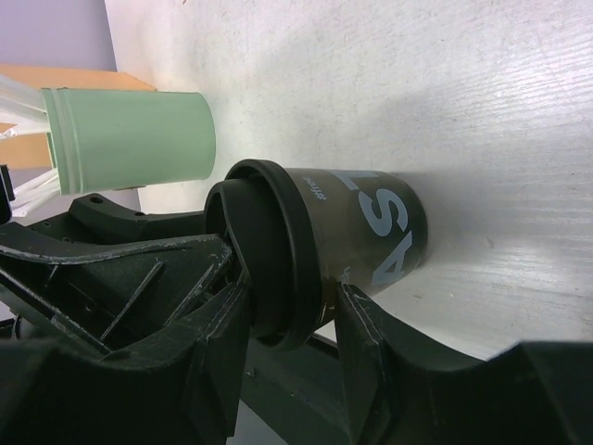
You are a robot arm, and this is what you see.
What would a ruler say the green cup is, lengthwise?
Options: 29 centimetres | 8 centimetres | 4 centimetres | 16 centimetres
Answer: 16 centimetres
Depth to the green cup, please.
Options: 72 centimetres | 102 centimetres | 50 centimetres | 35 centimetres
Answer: 35 centimetres
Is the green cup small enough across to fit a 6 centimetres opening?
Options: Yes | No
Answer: No
